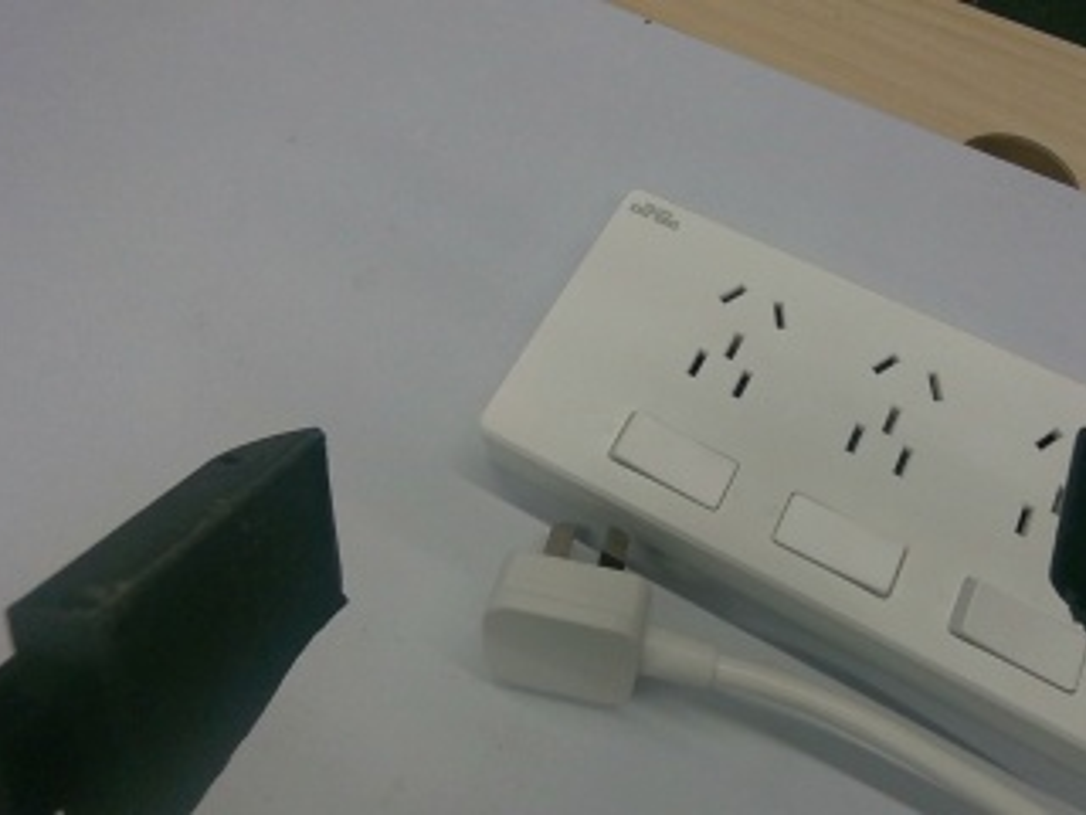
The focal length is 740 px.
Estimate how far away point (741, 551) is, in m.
0.17
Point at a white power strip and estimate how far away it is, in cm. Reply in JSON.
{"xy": [738, 412], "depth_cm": 18.7}
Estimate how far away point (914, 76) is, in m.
0.29
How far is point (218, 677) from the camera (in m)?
0.07
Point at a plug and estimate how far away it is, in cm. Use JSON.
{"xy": [568, 619], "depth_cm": 15.6}
